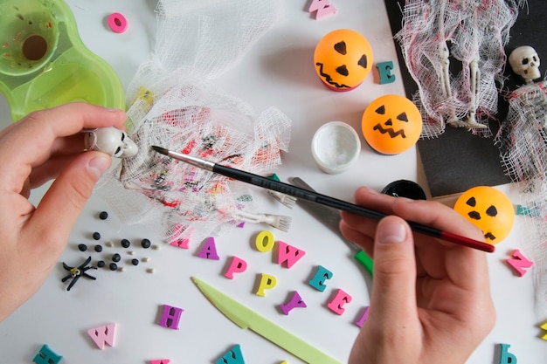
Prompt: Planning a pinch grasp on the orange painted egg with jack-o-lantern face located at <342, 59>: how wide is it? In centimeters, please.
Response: Roughly 3.9 centimetres.

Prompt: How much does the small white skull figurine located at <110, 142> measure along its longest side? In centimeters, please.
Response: 3.0 centimetres end to end.

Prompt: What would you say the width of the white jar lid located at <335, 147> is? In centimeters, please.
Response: It's about 3.3 centimetres across.

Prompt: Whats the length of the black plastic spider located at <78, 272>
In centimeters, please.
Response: It comes to about 2.5 centimetres.

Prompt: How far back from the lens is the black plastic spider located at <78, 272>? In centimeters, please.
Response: Maybe 48.7 centimetres.

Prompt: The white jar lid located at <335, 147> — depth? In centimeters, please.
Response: 48.7 centimetres from the camera.

